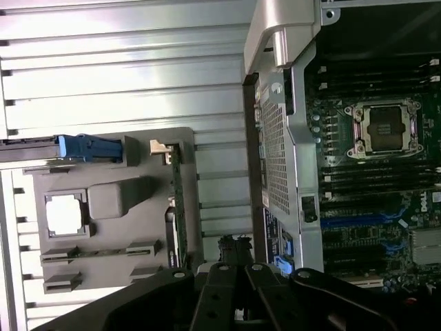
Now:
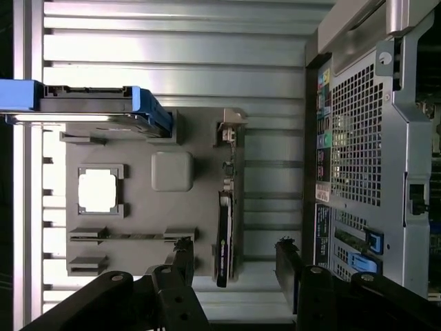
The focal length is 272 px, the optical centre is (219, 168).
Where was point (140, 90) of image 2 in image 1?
[65, 138]
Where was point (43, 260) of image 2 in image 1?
[23, 281]
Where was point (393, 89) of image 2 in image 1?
[287, 114]
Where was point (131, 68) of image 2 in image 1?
[86, 100]
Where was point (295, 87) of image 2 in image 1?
[239, 102]
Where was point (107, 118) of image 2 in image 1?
[45, 162]
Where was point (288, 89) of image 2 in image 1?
[232, 105]
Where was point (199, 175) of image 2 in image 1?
[156, 191]
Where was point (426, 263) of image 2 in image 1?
[321, 262]
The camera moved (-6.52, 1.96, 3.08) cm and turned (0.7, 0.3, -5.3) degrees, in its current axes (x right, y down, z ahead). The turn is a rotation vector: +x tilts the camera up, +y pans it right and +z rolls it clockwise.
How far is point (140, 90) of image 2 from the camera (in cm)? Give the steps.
Same point in image 1: (65, 138)
Lens distortion: small
With the camera's turn undone = (65, 138) rotated by (-0.7, -0.3, 5.3) degrees = (67, 127)
Parallax in x = 67 - 140 = -73 px
Pixels from centre = 67 - 219 = -152 px
Depth = (focal length * move right - pixels from centre * move ahead) / parallax = (272 * (-6.52) - (-152) * 3.08) / (-73) = (-1773.44 - (-468.16)) / (-73) = -1305.28 / (-73) = 17.9 cm
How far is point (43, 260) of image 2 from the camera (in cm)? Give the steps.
Same point in image 1: (23, 281)
Lens distortion: small
With the camera's turn undone = (23, 281) rotated by (-0.7, -0.3, 5.3) degrees = (10, 266)
Parallax in x = 10 - 43 = -33 px
Pixels from centre = 10 - 219 = -209 px
Depth = (focal length * move right - pixels from centre * move ahead) / parallax = (272 * (-6.52) - (-209) * 3.08) / (-33) = (-1773.44 - (-643.72)) / (-33) = -1129.72 / (-33) = 34.2 cm
